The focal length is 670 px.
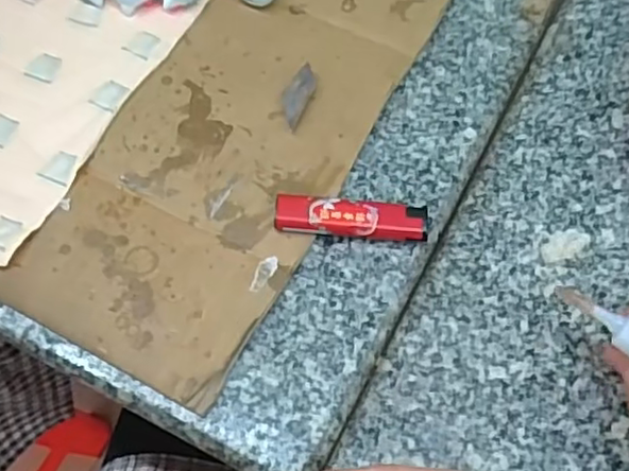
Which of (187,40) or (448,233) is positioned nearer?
(448,233)

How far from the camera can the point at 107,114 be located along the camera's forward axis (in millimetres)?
370

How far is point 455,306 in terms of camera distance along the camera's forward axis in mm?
327

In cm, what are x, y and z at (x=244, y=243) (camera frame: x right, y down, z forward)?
(-3.5, 0.4, 33.7)

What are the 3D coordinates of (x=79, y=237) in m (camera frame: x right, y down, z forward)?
(-0.118, 0.001, 0.337)

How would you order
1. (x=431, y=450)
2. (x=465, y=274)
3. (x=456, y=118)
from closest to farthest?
(x=431, y=450) < (x=465, y=274) < (x=456, y=118)

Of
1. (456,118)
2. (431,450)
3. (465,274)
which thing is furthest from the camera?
(456,118)

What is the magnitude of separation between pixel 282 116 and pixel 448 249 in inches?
4.50

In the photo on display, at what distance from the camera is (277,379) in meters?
0.309

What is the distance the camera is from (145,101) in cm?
37.4

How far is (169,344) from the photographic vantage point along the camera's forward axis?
12.25 inches

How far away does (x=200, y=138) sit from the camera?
0.363m

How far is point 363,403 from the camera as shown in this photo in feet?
1.006

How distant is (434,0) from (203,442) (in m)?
0.281

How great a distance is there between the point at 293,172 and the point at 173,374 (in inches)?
4.75

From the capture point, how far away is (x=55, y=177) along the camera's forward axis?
353 millimetres

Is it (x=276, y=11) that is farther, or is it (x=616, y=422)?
(x=276, y=11)

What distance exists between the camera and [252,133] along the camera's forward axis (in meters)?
0.364

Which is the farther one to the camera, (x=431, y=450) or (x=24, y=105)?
(x=24, y=105)

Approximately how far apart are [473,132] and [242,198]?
0.428 ft

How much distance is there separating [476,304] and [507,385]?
41 mm

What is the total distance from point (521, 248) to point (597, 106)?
102mm

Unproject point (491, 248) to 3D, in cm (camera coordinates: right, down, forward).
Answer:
(8.9, 0.7, 34.2)
